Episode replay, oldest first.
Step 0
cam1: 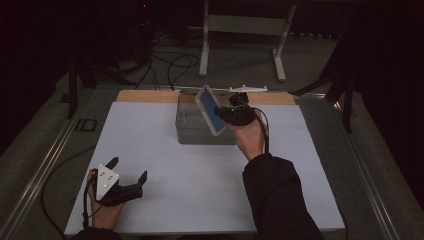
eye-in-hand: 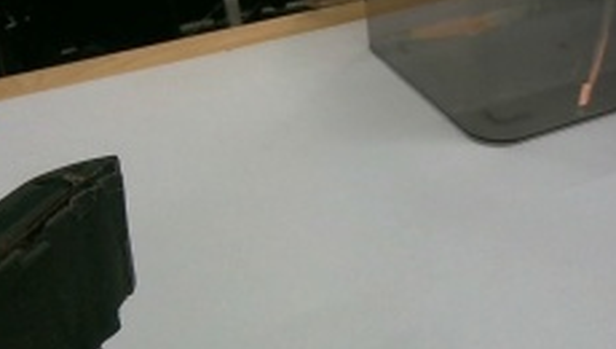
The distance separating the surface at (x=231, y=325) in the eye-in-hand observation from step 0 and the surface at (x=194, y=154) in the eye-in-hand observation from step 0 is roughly 126 mm.
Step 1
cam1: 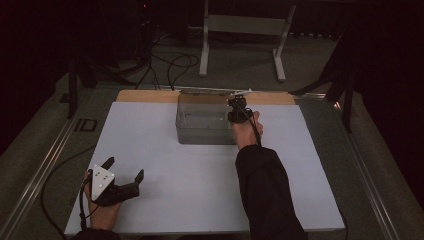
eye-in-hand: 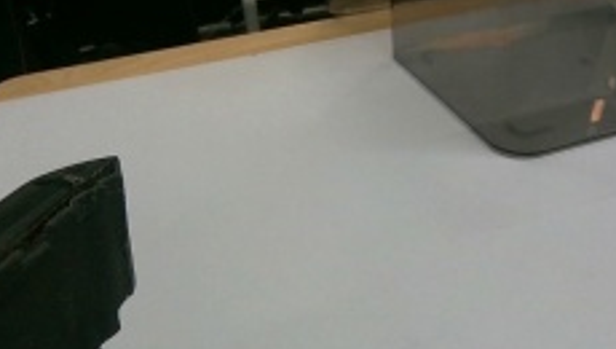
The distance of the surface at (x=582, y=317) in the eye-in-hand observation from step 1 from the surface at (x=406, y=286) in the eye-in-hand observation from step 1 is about 67 mm.
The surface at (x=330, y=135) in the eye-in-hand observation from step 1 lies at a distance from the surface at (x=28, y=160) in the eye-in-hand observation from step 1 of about 173 mm.
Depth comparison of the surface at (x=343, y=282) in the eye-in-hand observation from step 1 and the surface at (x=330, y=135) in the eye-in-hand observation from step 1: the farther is the surface at (x=330, y=135) in the eye-in-hand observation from step 1.
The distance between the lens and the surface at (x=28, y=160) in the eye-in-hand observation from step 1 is 345 mm.
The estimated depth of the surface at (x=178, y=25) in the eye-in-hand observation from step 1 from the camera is 1745 mm.
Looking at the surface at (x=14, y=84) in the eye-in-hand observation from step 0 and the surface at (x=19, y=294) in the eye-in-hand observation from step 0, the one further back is the surface at (x=14, y=84) in the eye-in-hand observation from step 0.
